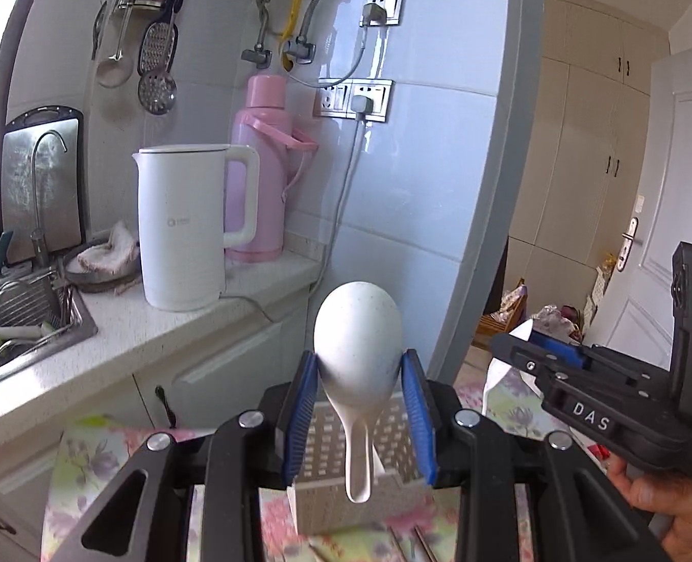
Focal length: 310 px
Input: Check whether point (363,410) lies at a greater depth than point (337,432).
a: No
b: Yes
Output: a
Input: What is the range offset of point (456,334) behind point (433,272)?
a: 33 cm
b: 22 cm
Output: b
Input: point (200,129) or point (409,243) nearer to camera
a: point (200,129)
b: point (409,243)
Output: b
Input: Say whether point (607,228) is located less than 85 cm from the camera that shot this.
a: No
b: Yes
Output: a
